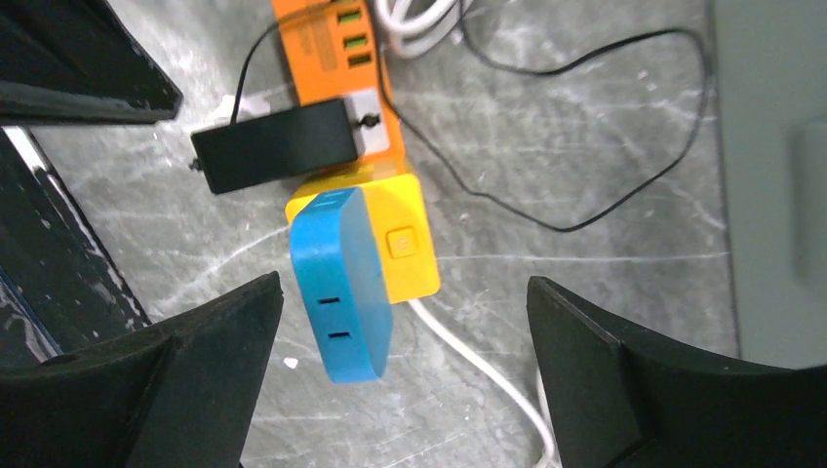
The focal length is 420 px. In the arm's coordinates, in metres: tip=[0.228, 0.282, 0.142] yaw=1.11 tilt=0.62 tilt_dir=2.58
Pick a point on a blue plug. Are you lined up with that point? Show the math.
Blue plug: pixel (341, 283)
Where the gripper would land if lowered straight down: (402, 250)
Gap right in the picture ~ -0.020 m
Gap up in the picture ~ 0.007 m (as if seen from straight overhead; perspective puts the point's pixel below the landing spot)
Picture right, in the arm's axes = (cos(yaw), sin(yaw)) = (cos(1.11), sin(1.11)) = (0.445, 0.896)
Picture up, in the arm's axes = (-sin(yaw), cos(yaw)) = (-0.896, 0.445)
Move = gap right * picture right + gap up * picture up = -0.020 * (0.445, 0.896) + 0.007 * (-0.896, 0.445) = (-0.015, -0.015) m
Goal = tip + move = (0.228, 0.282) + (-0.015, -0.015) = (0.213, 0.267) m
Length of the move = sqrt((-0.015)**2 + (-0.015)**2) = 0.021 m
Lined up (within 0.02 m)? 0.021 >= 0.02, so no
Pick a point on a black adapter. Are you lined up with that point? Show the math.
Black adapter: pixel (273, 146)
Where the gripper would land if lowered straight down: (402, 250)
Gap right in the picture ~ -0.056 m
Gap up in the picture ~ 0.046 m
Picture right, in the arm's axes = (cos(yaw), sin(yaw)) = (cos(1.11), sin(1.11)) = (0.445, 0.896)
Picture up, in the arm's axes = (-sin(yaw), cos(yaw)) = (-0.896, 0.445)
Move = gap right * picture right + gap up * picture up = -0.056 * (0.445, 0.896) + 0.046 * (-0.896, 0.445) = (-0.066, -0.030) m
Goal = tip + move = (0.228, 0.282) + (-0.066, -0.030) = (0.162, 0.252) m
Length of the move = sqrt((-0.066)**2 + (-0.030)**2) = 0.072 m
Lined up (within 0.02 m)? 0.072 >= 0.02, so no
